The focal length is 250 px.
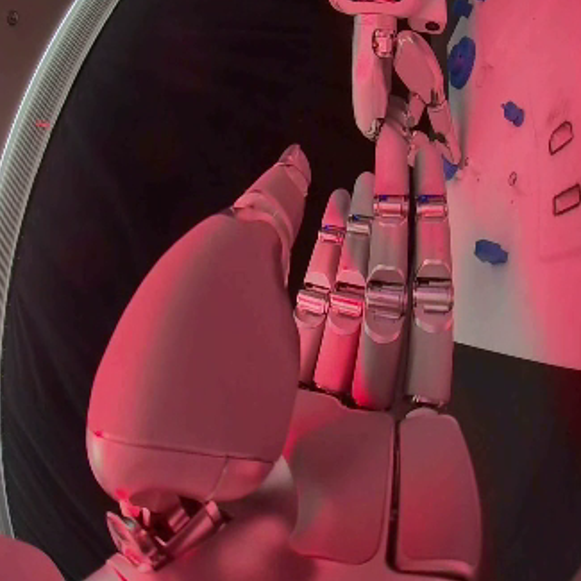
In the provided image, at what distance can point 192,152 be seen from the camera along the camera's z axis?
585 mm

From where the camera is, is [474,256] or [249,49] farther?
[249,49]

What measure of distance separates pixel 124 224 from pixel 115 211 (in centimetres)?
6.2

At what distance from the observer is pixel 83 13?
59.0cm

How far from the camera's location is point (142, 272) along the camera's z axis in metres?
0.60

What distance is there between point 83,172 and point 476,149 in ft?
3.66

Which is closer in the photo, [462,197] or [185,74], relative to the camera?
[462,197]

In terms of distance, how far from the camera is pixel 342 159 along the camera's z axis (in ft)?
1.75

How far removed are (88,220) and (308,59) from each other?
833 mm

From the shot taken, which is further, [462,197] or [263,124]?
[263,124]

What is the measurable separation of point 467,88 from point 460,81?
1.4 cm

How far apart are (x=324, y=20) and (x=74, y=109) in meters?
1.12

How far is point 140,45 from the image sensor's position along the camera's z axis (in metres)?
0.64

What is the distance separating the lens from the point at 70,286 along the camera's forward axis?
64.4cm

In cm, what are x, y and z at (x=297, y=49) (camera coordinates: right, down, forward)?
(3.3, -54.0, 54.6)

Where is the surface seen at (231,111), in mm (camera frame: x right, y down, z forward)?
(-156, -386, 569)

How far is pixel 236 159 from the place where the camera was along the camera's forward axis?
22.30 inches

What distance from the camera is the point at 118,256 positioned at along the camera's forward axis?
2.020 feet

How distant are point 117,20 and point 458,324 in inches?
62.39

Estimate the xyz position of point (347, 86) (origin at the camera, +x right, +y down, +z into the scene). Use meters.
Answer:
(0.160, -0.416, 0.531)

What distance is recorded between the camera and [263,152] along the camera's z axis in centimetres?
55.7
